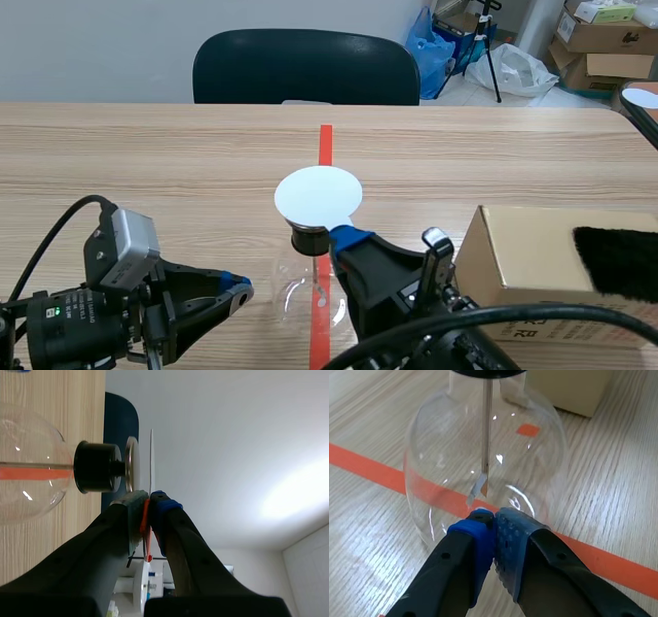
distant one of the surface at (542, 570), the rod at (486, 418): the rod at (486, 418)
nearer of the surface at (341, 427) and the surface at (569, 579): the surface at (569, 579)
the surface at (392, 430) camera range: 0.28 meters
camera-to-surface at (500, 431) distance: 0.14 meters
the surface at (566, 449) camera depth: 0.28 meters
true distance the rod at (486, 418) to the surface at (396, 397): 0.22 meters
